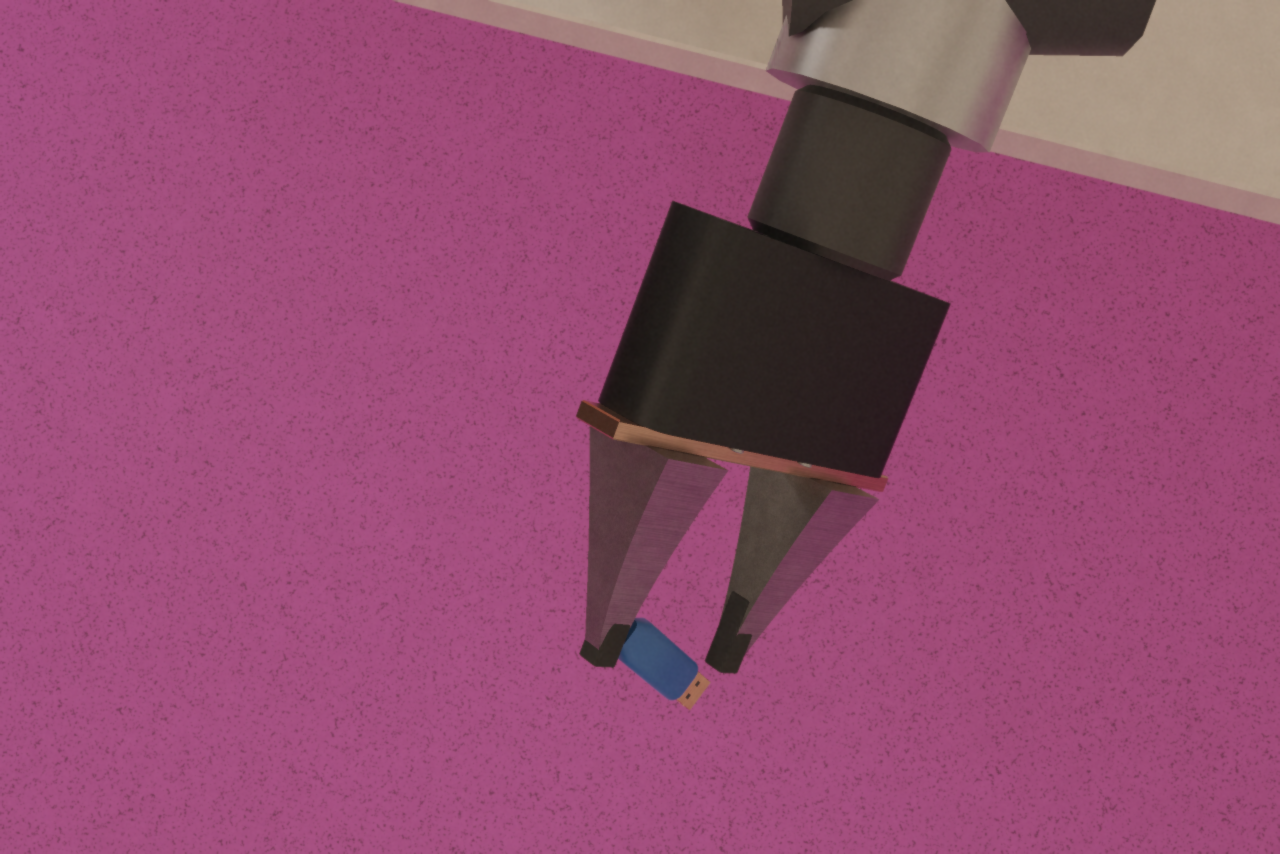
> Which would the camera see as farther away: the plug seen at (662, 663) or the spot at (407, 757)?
the spot at (407, 757)
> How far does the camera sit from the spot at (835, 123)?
45.4 cm
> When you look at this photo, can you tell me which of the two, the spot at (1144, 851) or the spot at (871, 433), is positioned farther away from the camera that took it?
the spot at (1144, 851)
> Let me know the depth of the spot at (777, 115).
163.4 cm
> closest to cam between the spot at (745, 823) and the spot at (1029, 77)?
the spot at (1029, 77)
